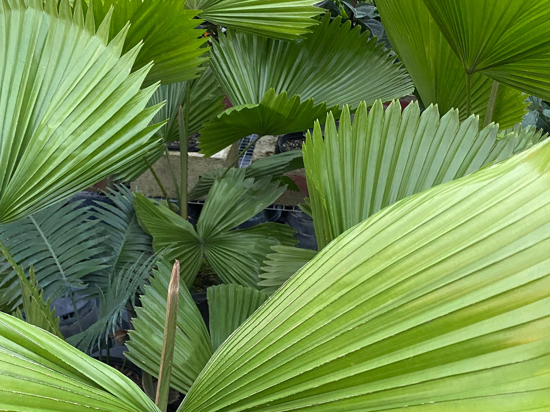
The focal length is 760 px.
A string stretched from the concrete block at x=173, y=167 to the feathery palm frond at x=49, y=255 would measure 99 cm.
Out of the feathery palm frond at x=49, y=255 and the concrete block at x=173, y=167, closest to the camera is the feathery palm frond.
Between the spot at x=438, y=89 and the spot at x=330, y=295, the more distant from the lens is the spot at x=438, y=89.
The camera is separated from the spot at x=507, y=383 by 78 cm.
